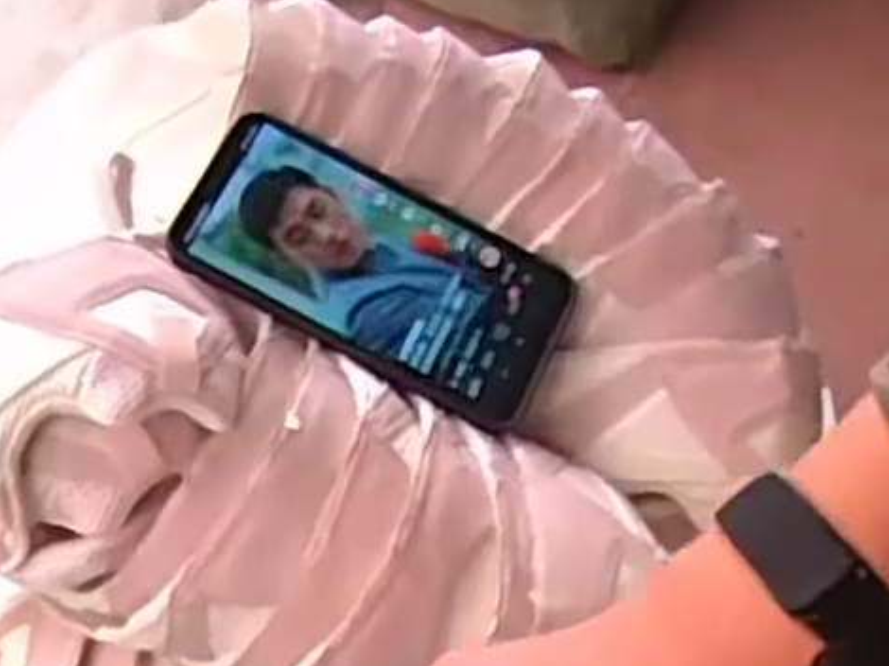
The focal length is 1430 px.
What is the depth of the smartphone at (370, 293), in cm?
60.4
